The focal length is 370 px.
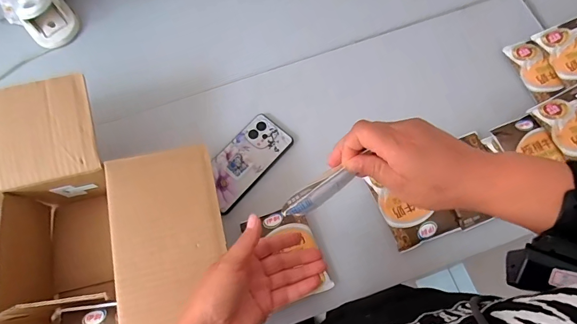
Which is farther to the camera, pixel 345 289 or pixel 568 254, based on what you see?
pixel 345 289

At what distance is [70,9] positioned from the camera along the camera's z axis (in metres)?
0.694

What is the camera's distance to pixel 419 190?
307 mm

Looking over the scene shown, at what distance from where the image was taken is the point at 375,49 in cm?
76.2

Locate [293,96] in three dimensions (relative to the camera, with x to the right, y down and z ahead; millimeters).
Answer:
(11, -138, 781)

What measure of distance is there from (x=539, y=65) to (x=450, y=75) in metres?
0.141

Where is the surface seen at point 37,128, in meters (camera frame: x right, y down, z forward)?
(-0.321, -0.043, 0.478)

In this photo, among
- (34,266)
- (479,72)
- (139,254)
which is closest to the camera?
(139,254)

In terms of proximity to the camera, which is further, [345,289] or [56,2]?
[56,2]

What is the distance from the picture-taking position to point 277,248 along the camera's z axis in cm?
40.2

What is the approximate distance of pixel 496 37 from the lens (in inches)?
26.20

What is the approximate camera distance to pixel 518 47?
0.639 m

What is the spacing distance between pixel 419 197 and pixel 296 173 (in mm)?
301

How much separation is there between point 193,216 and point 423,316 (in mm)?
286

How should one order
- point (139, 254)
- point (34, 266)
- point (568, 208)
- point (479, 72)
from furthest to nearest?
point (479, 72), point (34, 266), point (139, 254), point (568, 208)

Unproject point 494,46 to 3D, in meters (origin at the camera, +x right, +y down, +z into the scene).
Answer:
(0.361, -0.203, 0.656)

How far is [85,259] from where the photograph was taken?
577mm

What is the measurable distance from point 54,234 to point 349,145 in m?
0.472

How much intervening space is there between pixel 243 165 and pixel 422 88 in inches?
15.82

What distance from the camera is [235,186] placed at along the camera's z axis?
0.573 m

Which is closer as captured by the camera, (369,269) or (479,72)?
(369,269)

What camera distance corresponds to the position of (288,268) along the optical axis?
395mm

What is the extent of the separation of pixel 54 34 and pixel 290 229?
0.551m
